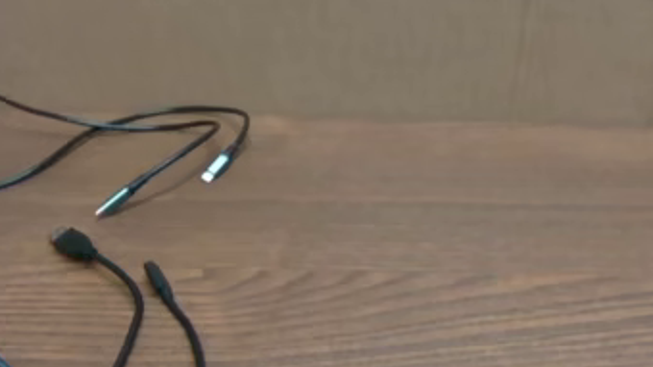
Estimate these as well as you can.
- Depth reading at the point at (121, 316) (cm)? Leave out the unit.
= 36.9
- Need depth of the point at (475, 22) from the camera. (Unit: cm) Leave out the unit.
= 58.0
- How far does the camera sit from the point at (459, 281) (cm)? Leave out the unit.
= 39.2
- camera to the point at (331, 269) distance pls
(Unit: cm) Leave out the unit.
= 40.6
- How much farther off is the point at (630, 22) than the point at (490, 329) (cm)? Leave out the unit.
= 21.7
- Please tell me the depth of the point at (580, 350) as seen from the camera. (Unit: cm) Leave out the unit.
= 33.6
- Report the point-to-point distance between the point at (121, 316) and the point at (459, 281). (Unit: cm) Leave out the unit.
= 20.5
